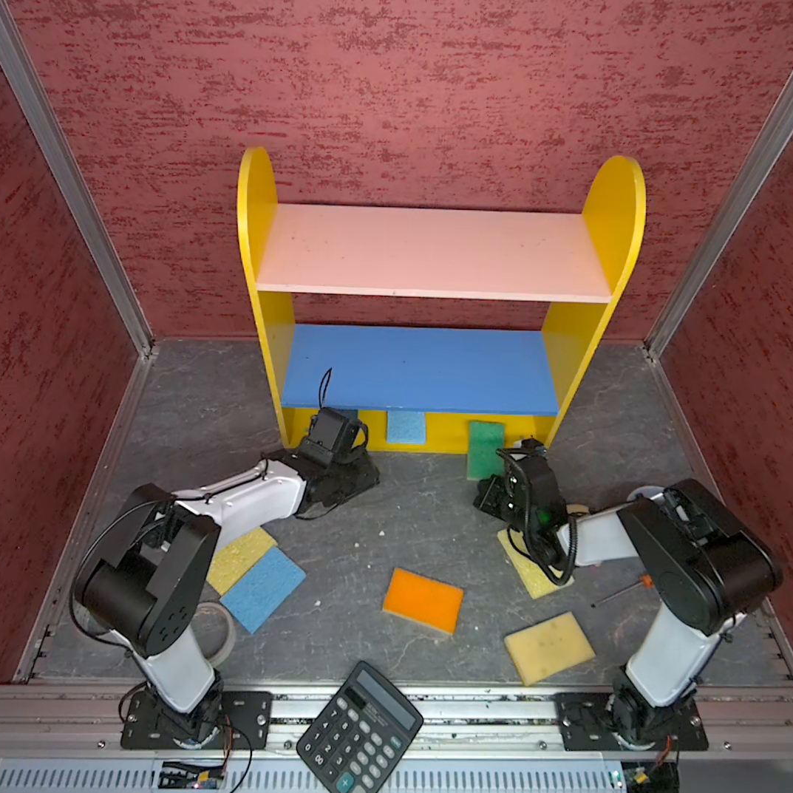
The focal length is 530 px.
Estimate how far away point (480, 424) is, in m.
1.05
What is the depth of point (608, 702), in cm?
76.6
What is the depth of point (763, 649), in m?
0.82
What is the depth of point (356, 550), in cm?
92.1
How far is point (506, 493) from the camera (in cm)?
88.4
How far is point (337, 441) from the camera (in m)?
0.75
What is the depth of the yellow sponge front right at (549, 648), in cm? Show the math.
Actual size ≈ 11.7 cm
Opposite edges: (514, 662), (584, 634)
Size in pixels = √((584 - 514)² + (662 - 634)²) = 75 px
Distance = focal length × actual size / size in pixels = 530 × 11.7 / 75 = 82.7 cm
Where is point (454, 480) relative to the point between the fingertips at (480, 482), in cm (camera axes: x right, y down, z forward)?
-4.7, -0.4, 1.0
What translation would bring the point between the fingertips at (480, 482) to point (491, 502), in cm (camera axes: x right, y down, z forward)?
-0.3, 1.4, -10.6
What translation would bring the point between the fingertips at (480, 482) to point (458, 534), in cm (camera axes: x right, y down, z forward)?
-5.0, 8.1, -6.0
